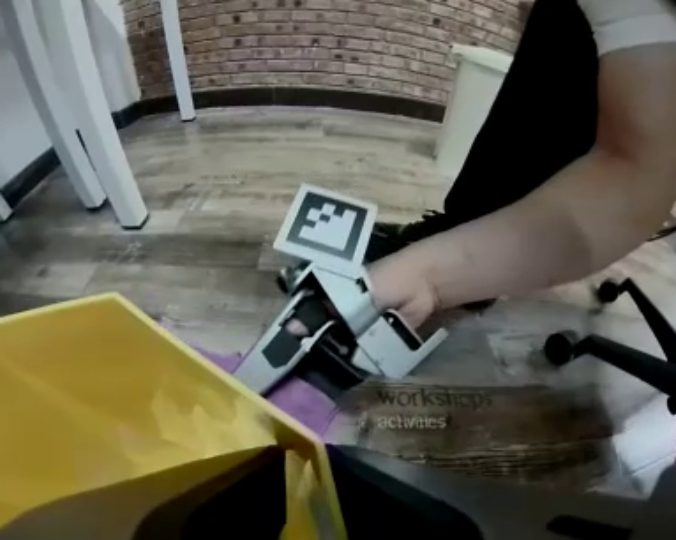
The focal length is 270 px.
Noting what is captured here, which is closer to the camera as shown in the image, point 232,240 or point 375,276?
point 375,276

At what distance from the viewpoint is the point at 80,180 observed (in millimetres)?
521

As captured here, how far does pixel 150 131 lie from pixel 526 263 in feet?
4.824

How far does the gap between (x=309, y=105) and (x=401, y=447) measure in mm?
1504

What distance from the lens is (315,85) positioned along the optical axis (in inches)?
49.24

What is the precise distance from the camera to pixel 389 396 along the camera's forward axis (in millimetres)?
352

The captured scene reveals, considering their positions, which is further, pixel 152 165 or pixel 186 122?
pixel 186 122

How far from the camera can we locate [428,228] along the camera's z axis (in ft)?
1.596

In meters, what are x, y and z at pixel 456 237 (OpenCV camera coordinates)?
(0.103, -0.030, 0.231)

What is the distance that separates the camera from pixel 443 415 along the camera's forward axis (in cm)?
34.2

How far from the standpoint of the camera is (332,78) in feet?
4.040

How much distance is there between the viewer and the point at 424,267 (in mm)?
223

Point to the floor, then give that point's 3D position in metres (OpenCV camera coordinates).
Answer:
(442, 412), at (0.158, 0.200, 0.345)

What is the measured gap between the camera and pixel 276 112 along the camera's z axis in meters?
1.221

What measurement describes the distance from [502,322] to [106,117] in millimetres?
863

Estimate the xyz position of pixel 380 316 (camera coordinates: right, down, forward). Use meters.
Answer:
(0.033, 0.035, 0.200)

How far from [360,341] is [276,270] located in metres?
0.325

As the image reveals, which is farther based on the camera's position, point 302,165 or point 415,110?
point 415,110
